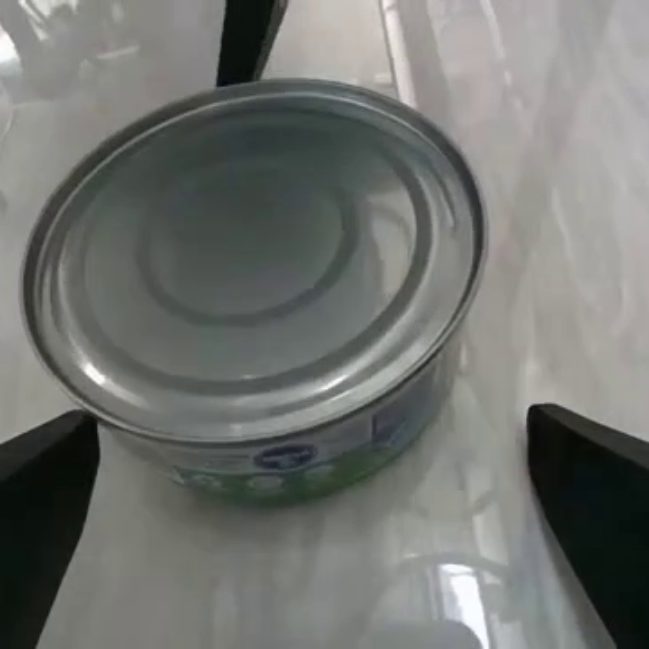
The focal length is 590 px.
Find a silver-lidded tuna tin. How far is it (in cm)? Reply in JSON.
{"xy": [253, 262], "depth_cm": 9.3}
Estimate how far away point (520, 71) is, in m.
0.15
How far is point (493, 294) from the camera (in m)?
0.12
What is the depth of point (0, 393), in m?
0.13
